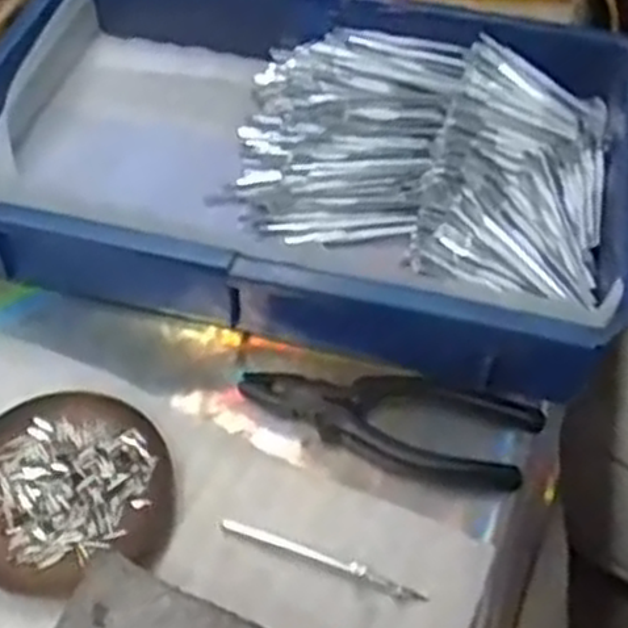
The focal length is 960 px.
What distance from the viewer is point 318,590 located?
49.8 cm

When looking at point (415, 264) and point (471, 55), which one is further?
point (471, 55)

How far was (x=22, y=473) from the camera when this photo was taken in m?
0.526

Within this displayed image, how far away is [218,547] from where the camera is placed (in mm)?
509

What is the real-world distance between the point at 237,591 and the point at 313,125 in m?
0.329

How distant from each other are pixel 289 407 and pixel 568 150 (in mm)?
259

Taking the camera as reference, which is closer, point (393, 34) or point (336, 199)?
point (336, 199)

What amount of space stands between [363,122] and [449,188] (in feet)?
0.348

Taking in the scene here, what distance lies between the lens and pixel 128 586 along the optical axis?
0.437m

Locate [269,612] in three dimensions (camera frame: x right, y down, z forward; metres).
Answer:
(-0.023, 0.150, 0.495)

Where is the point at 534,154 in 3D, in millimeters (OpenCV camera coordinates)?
(144, -105, 637)

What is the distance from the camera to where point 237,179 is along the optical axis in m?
0.660

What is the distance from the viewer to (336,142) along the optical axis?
673 millimetres

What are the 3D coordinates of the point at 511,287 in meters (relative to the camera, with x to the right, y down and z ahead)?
(0.111, -0.016, 0.554)

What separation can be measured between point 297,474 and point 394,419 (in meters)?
0.069

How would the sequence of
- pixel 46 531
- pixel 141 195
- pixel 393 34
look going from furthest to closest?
pixel 393 34
pixel 141 195
pixel 46 531

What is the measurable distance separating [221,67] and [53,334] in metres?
0.273

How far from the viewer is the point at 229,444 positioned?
54.2 centimetres

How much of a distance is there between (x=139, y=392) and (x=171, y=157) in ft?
0.628

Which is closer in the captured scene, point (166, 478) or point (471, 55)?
point (166, 478)

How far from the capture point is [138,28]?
785mm

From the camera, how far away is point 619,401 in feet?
3.521

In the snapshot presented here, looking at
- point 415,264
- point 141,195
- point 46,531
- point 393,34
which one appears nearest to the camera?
point 46,531
